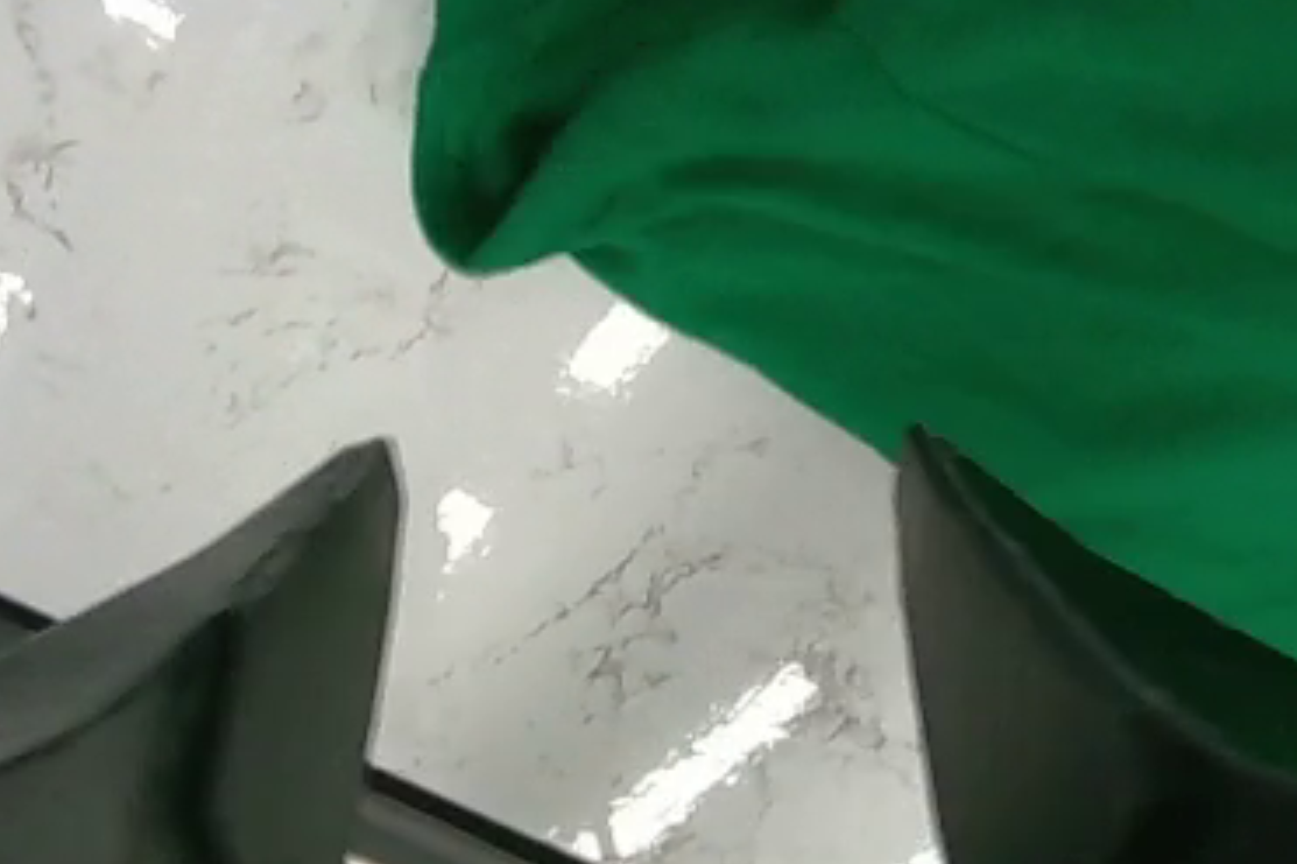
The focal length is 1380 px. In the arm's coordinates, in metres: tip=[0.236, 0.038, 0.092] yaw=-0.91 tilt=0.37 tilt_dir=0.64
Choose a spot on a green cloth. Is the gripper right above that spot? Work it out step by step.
Green cloth: pixel (1151, 33)
Going straight down, the gripper lands at: (641, 194)
Offset right in the image ~ 0.075 m
Offset up in the image ~ 0.024 m
Image right, in the arm's axes = (cos(yaw), sin(yaw)) = (cos(-0.91), sin(-0.91)) = (0.614, -0.790)
Image up, in the arm's axes = (-sin(yaw), cos(yaw)) = (0.790, 0.614)
Move = offset right * image right + offset up * image up = 0.075 * (0.614, -0.790) + 0.024 * (0.790, 0.614) = (0.065, -0.045) m
Goal = tip + move = (0.236, 0.038) + (0.065, -0.045) = (0.301, -0.007) m
Distance to move = sqrt(0.065**2 + (-0.045)**2) = 0.079 m
Lined up (within 0.02 m)? 0.079 >= 0.02, so no
